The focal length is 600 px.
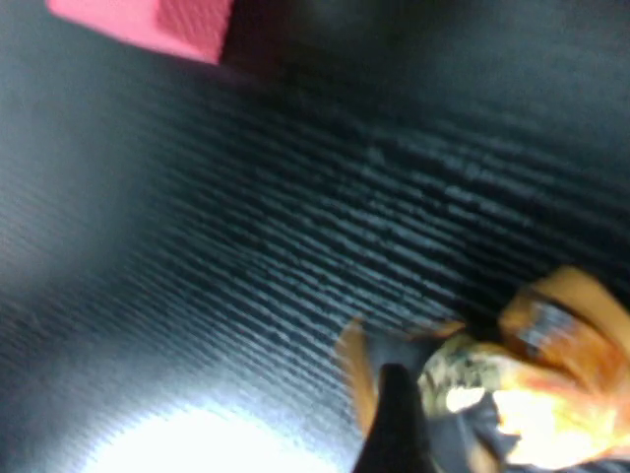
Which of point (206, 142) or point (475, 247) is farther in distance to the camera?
point (206, 142)

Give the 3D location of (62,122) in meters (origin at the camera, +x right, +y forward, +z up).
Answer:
(-0.093, 0.223, 0.047)

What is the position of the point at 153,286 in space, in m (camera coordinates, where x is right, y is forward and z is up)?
(-0.054, 0.203, -0.012)

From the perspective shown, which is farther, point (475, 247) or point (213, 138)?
point (213, 138)

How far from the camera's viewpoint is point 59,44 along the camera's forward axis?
22.1 centimetres

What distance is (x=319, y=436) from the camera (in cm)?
17.7

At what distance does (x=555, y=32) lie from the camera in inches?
6.19

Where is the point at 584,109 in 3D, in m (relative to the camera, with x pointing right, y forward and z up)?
(0.069, 0.154, 0.036)

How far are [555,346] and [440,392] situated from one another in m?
0.03

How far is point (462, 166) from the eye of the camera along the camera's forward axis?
165 mm

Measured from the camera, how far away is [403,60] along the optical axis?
0.17 meters

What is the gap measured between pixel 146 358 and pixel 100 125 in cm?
8.5

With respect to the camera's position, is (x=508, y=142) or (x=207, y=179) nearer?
(x=508, y=142)

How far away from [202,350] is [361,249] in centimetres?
6.3

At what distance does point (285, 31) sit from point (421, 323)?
0.10 meters

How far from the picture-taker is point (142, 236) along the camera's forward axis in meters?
0.21

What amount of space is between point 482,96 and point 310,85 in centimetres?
5.2

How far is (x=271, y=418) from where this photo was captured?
0.602 ft

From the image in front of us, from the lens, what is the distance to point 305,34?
7.23 inches

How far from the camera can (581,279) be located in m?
0.15
